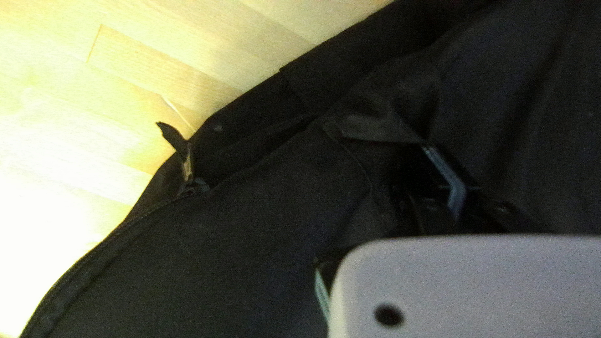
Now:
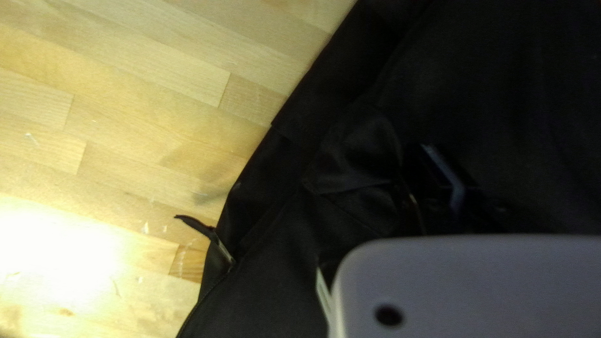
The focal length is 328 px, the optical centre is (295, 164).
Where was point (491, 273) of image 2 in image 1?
on the gripper
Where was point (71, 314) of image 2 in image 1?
out of view
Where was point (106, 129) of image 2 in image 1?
out of view
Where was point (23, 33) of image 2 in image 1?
out of view
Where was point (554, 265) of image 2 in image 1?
on the gripper
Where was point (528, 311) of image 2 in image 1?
on the gripper
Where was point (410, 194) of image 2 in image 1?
on the gripper
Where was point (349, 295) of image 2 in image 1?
on the gripper
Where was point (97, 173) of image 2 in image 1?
out of view
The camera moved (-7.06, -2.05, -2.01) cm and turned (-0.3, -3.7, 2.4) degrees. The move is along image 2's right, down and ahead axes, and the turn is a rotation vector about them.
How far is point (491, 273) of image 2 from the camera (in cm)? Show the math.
In image 1: it moves with the camera, so can't triangulate
Estimated depth ≈ 7.0 cm
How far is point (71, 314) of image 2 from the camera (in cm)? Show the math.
In image 1: out of view, so can't triangulate
Estimated depth ≈ 26.1 cm
